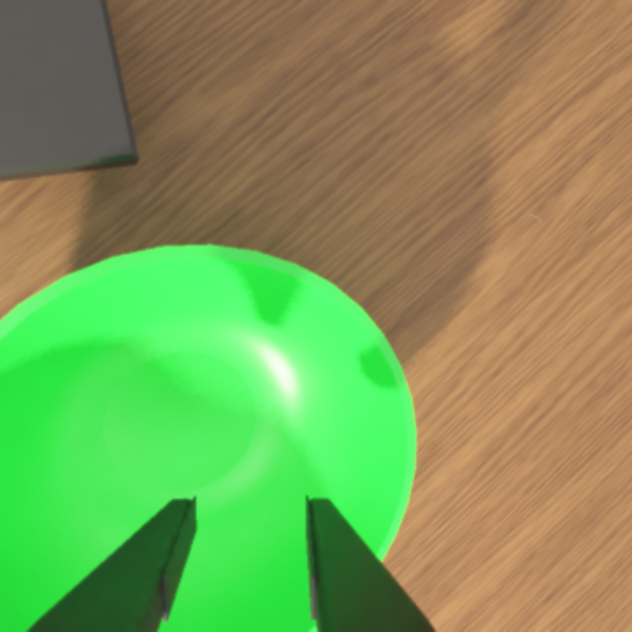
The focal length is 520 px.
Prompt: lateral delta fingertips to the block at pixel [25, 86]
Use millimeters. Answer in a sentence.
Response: The TCP must translate sideways to align with the block at pixel [25, 86], by 54 mm to the left.

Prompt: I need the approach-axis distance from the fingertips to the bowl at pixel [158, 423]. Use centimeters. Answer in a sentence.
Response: Measured along the approach axis, the fingertips are short of the bowl at pixel [158, 423] by 3.9 cm.

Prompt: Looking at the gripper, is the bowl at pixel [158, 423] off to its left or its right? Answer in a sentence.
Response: With respect to the fingers, the bowl at pixel [158, 423] is located on the left.

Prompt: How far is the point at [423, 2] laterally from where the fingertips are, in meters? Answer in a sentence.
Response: Lining my fingers up with the point at [423, 2] takes a sideways move of 0.060 m to the right.

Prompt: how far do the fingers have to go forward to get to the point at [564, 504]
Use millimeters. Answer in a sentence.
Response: Along the gripper's pointing direction, the point at [564, 504] lies ahead of the fingertips by 107 mm.

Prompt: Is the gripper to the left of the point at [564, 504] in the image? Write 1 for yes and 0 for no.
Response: 1

